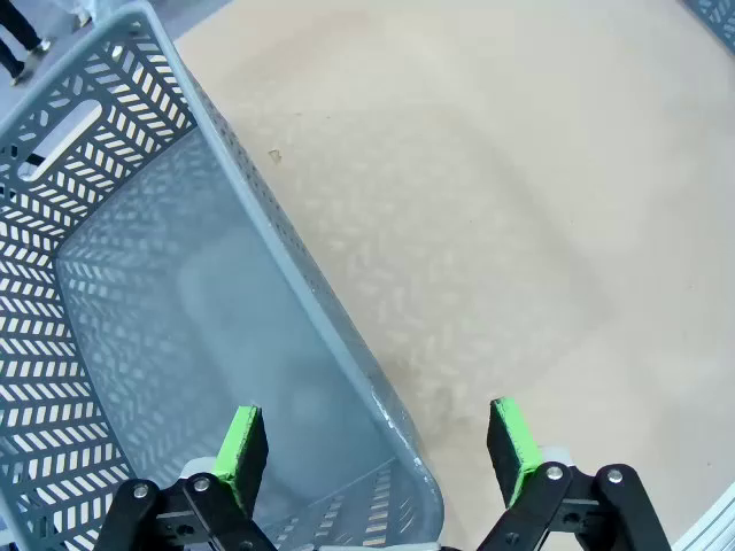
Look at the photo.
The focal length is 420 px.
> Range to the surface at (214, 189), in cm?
27.8 cm
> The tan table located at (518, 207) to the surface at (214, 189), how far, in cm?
20.9 cm
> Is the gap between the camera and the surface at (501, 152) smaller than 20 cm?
No
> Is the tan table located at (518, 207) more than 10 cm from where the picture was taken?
Yes
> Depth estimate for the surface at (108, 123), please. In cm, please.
23.7 cm
